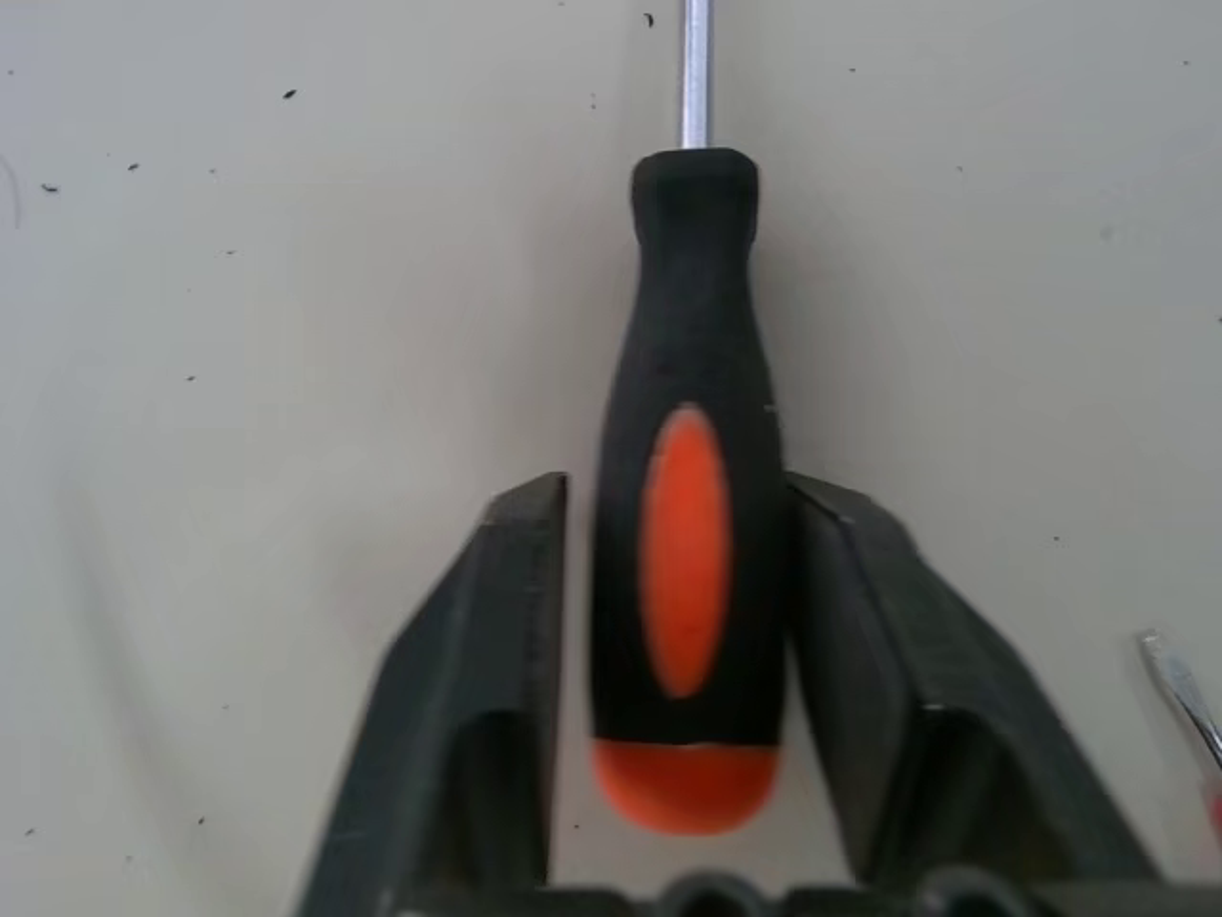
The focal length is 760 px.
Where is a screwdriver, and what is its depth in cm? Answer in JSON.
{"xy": [690, 495], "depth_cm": 8.5}
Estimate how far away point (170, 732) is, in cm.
10.7
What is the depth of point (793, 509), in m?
0.09
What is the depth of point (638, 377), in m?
0.10
